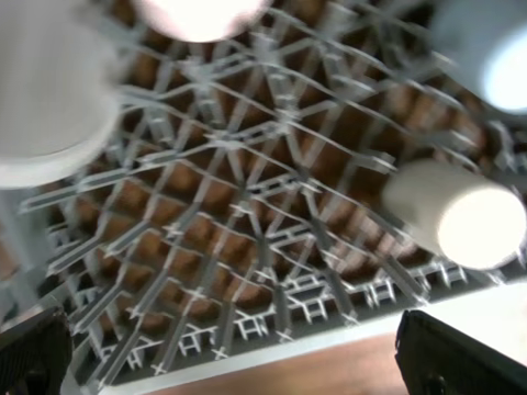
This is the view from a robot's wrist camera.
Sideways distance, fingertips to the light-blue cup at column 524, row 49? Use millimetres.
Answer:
167mm right
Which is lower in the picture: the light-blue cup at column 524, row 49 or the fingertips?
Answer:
the fingertips
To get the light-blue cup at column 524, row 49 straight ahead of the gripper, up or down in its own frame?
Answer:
up
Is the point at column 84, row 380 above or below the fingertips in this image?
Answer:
below
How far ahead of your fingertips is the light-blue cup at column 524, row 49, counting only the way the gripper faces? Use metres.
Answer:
0.151m
